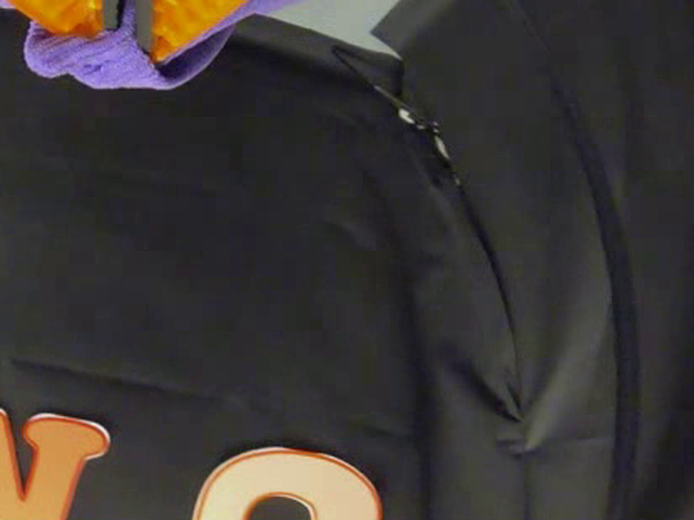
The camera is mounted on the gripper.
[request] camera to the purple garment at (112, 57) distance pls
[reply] 12.2 cm.
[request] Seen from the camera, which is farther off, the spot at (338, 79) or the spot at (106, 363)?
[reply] The spot at (338, 79).
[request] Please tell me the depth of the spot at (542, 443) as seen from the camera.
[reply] 76.7 cm.
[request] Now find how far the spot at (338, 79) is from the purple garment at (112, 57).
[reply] 113.9 cm.
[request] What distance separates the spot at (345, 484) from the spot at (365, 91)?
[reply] 93.0 cm.
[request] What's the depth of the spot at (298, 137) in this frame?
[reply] 103.9 cm.
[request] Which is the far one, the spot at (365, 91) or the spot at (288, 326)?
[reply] The spot at (365, 91).
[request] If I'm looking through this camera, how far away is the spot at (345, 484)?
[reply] 73.9 cm.
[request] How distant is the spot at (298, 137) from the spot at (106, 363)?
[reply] 62.2 cm.
